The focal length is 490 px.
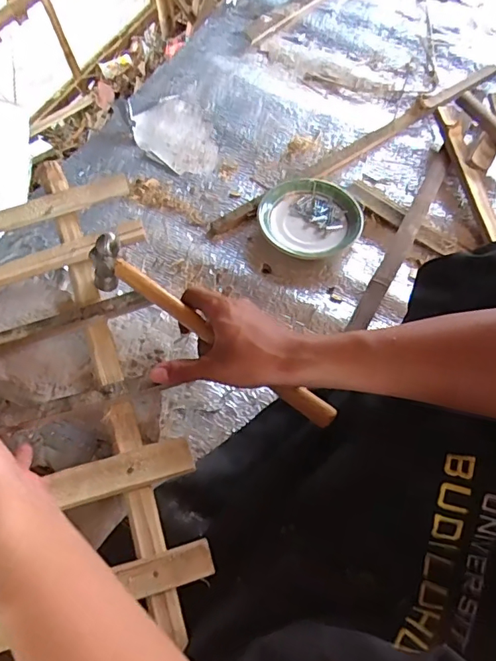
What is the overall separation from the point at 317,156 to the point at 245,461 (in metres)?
0.457

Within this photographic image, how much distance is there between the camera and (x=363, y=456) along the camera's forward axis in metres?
0.415

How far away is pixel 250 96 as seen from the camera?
2.458ft

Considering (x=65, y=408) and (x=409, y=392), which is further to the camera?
(x=65, y=408)

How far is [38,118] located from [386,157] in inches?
44.61

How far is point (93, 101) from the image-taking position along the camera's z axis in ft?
4.749

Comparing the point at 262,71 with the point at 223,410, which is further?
the point at 262,71

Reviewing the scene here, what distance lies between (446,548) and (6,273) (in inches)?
18.26

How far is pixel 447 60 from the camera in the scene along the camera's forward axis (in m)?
0.791

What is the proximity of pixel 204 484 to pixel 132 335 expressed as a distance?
0.535ft

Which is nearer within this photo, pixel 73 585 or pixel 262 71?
pixel 73 585

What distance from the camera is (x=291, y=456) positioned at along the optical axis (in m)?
0.457

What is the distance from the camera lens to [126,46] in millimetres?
1569

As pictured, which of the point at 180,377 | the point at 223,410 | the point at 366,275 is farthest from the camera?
the point at 366,275

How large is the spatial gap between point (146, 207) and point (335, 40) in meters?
0.445

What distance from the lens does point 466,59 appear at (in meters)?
0.781

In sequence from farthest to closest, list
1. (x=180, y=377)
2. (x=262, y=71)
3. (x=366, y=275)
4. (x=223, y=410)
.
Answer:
(x=262, y=71)
(x=366, y=275)
(x=223, y=410)
(x=180, y=377)

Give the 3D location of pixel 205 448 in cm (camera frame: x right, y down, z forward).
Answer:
(-4.5, 12.3, 51.8)

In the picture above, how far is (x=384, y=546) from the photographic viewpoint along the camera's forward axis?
0.388 meters

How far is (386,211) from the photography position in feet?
2.148

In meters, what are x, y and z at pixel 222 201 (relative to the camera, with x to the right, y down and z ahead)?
(-0.035, -0.177, 0.678)

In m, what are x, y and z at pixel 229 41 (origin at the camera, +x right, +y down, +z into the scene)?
(-0.030, -0.476, 0.814)

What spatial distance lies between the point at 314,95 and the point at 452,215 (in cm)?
28.9
